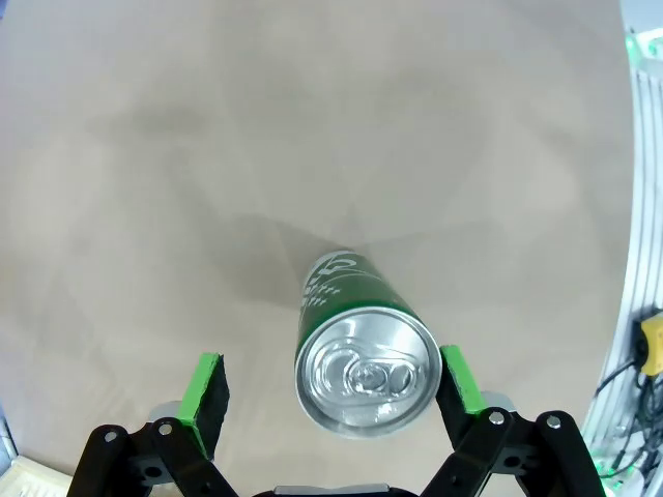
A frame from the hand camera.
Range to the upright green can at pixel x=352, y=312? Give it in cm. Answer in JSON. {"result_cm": 12.1}
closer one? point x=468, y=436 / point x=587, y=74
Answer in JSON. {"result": "point x=468, y=436"}
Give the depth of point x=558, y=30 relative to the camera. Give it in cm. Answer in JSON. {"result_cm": 22.9}
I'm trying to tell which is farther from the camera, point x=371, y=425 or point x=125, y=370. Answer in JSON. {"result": "point x=125, y=370"}
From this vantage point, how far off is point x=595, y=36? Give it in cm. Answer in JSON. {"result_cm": 23.0}
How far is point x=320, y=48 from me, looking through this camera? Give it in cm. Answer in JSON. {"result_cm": 22.8}
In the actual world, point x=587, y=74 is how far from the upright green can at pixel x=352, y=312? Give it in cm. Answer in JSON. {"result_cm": 29.3}
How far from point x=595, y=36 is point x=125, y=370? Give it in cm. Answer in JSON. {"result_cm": 48.6}
